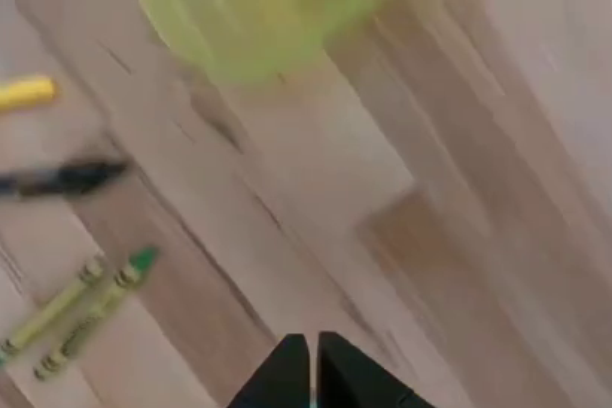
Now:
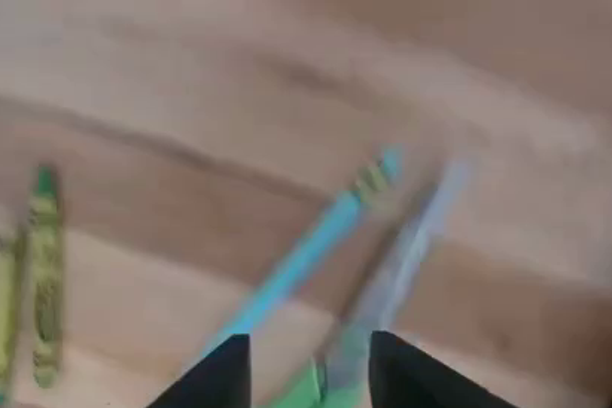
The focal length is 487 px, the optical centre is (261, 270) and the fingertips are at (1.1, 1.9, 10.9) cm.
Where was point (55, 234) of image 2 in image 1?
[124, 292]
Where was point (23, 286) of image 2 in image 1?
[76, 305]
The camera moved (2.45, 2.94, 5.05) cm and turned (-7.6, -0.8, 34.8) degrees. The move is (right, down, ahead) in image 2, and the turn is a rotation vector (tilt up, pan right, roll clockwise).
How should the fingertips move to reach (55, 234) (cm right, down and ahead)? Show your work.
In image 1: (124, 292)
Lens distortion: small
Without the rotation = (124, 292) rotated by (7.6, 0.8, -34.8) degrees = (150, 303)
Shift in x = 150 − 55 = 95 px
Pixels from centre = 150 − 261 = -111 px
Depth = (focal length × move right − pixels from centre × move ahead) ÷ shift = (487 × 2.45 − (-111) × 5.05) ÷ 95 = (1193.15 − (-560.55)) ÷ 95 = 1753.7 ÷ 95 = 18.5 cm
Right of the camera = (x − centre x) × depth ÷ focal length = (55 − 261) × 18.5 ÷ 487 = -7.8 cm
Down from the camera = (y − centre y) × depth ÷ focal length = (234 − 270) × 18.5 ÷ 487 = -1.4 cm
From the fingertips = (right, down, depth) − fingertips = (-7.8, -1.4, 18.5) − (1.1, 1.9, 10.9) = (-8.9, -3.3, 7.6) cm
If I closed now, would that point be between the fingertips? no
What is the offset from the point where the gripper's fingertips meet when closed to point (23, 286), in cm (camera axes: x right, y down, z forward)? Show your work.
In image 1: (76, 305)
Lens distortion: small
Without the rotation = (76, 305) rotated by (7.6, 0.8, -34.8) degrees = (119, 340)
Shift in x = 119 − 23 = 96 px
Pixels from centre = 119 − 261 = -142 px
Depth = (focal length × move right − pixels from centre × move ahead) ÷ shift = (487 × 2.45 − (-142) × 5.05) ÷ 96 = (1193.15 − (-717.1)) ÷ 96 = 1910.25 ÷ 96 = 19.9 cm
Right of the camera = (x − centre x) × depth ÷ focal length = (23 − 261) × 19.9 ÷ 487 = -9.7 cm
Down from the camera = (y − centre y) × depth ÷ focal length = (286 − 270) × 19.9 ÷ 487 = 0.7 cm
From the fingertips = (right, down, depth) − fingertips = (-9.7, 0.7, 19.9) − (1.1, 1.9, 10.9) = (-10.8, -1.2, 9.0) cm
If I closed now, would that point be between the fingertips? no
